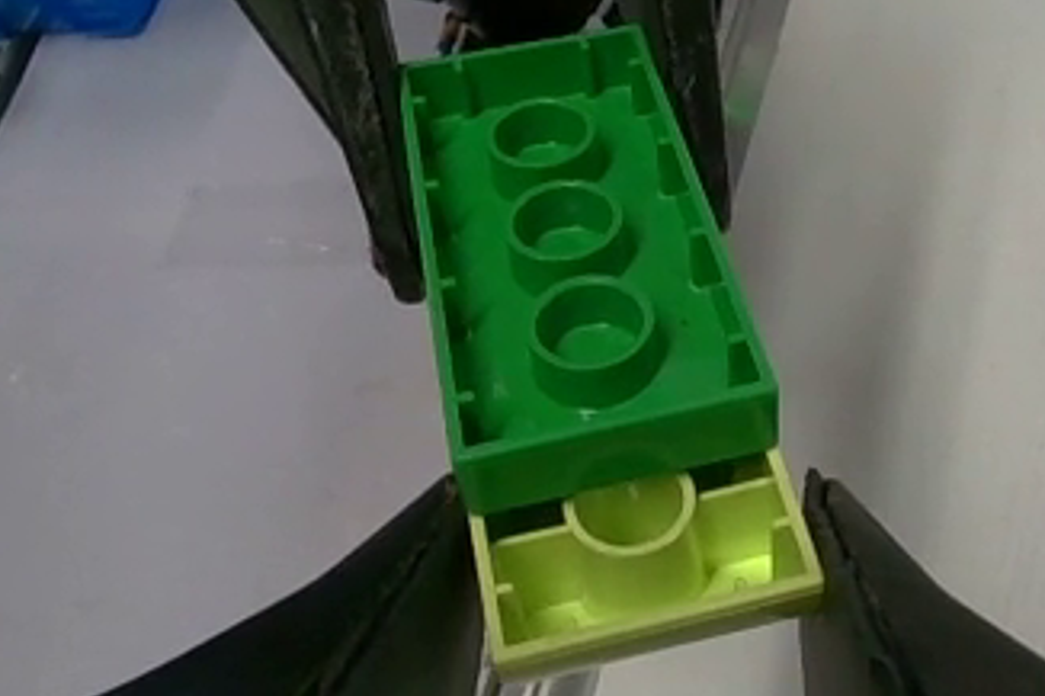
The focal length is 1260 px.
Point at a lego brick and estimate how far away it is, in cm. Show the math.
Pixel: (661, 559)
Edges: (486, 602), (807, 527)
Span in the image = sqrt((807 - 486)**2 + (602 - 527)**2) = 330 px
Real span ~ 3.1 cm
Distance from the camera = focal length * real span / span in the image = 1260 * 3.1 / 330 = 11.8 cm
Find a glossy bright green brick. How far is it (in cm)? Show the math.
Pixel: (591, 325)
Edges: (428, 293), (718, 240)
Span in the image = sqrt((718 - 428)**2 + (293 - 240)**2) = 295 px
Real span ~ 3.1 cm
Distance from the camera = focal length * real span / span in the image = 1260 * 3.1 / 295 = 13.2 cm
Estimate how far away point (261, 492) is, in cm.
48.6
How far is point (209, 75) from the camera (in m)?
0.643
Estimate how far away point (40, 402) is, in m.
0.594
